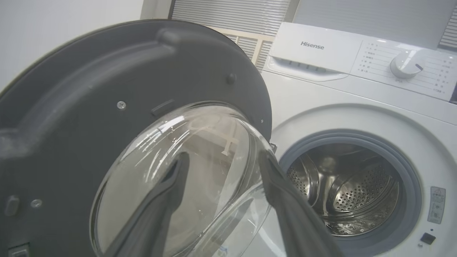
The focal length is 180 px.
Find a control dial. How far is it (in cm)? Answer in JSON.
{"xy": [408, 63], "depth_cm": 34.7}
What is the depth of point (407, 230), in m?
0.355
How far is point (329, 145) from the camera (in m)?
0.414
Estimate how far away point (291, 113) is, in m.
0.425
